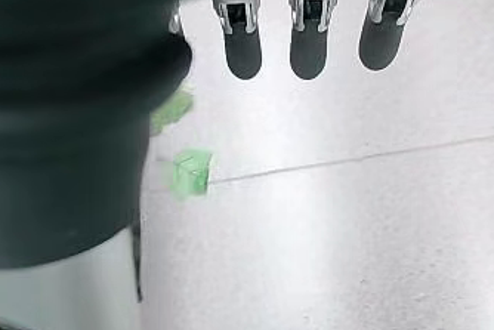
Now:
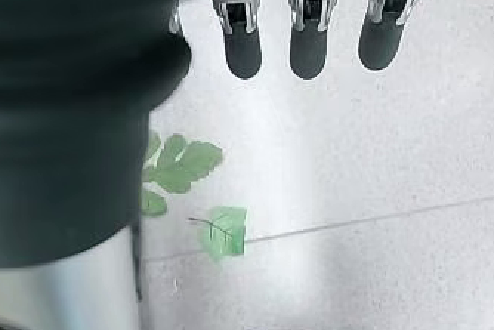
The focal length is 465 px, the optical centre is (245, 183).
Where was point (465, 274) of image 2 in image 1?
[411, 214]
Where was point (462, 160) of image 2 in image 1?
[415, 110]
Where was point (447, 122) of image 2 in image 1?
[404, 75]
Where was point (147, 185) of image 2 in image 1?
hidden
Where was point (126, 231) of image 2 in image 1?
on the gripper
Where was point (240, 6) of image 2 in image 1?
on the gripper
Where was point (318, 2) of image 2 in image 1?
on the gripper
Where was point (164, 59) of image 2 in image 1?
on the gripper
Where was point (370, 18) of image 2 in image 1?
on the gripper
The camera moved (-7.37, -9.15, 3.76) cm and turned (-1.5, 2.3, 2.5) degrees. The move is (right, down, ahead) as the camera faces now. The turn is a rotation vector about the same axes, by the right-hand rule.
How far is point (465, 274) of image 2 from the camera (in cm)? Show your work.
Match in image 1: (411, 214)
Lens distortion: small
Without the rotation = (411, 214) rotated by (1.5, -2.3, -2.5) degrees = (391, 195)
Shift in y = 195 − 274 = -79 px
Pixels from centre = 195 − 183 = 12 px
Depth = (focal length × move down − pixels from centre × move ahead) / shift = (465 × (-9.15) − 12 × 3.76) / (-79) = (-4254.75 − 45.12) / (-79) = -4299.87 / (-79) = 54.4 cm
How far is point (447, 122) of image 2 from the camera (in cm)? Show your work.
Match in image 1: (404, 75)
Lens distortion: small
Without the rotation = (404, 75) rotated by (1.5, -2.3, -2.5) degrees = (379, 57)
Shift in x = 379 − 447 = -68 px
Pixels from centre = 379 − 245 = 134 px
Depth = (focal length × move right − pixels from centre × move ahead) / shift = (465 × (-7.37) − 134 × 3.76) / (-68) = (-3427.05 − 503.84) / (-68) = -3930.89 / (-68) = 57.8 cm
